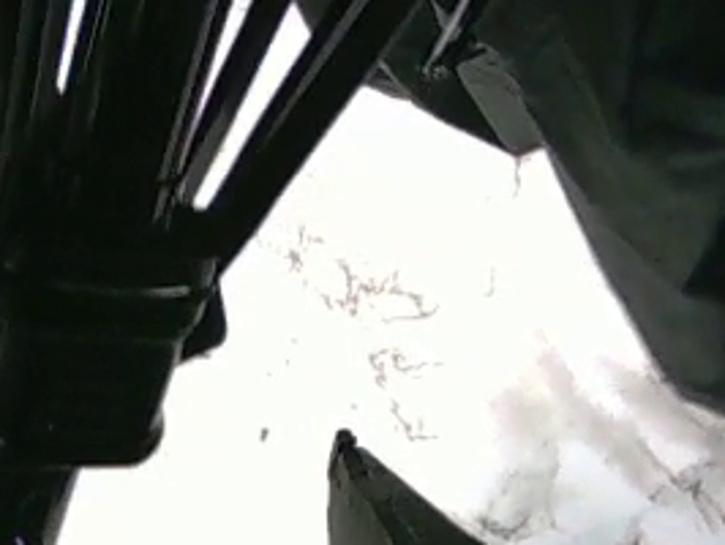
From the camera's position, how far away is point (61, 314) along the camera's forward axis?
0.089 meters

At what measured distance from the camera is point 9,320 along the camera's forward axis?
89 millimetres

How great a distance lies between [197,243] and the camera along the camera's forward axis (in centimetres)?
9.4

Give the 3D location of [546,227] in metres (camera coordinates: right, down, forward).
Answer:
(0.075, -0.018, 0.470)

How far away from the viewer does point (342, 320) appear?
0.499m

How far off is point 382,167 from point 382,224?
3.1cm

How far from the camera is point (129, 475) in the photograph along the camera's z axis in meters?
0.521

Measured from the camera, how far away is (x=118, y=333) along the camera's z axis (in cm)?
9.2

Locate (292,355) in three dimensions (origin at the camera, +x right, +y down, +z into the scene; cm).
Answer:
(-3.4, 3.9, 50.4)

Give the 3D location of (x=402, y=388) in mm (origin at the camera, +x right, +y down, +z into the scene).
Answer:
(16, 50, 471)

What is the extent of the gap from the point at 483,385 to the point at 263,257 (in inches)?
5.50

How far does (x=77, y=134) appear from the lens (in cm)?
9.1

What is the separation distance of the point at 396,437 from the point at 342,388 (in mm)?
37

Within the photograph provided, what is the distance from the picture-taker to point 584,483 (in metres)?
0.418

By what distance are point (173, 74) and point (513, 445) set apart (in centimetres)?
36.2

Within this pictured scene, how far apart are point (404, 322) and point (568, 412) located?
86mm

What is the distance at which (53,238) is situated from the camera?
90mm
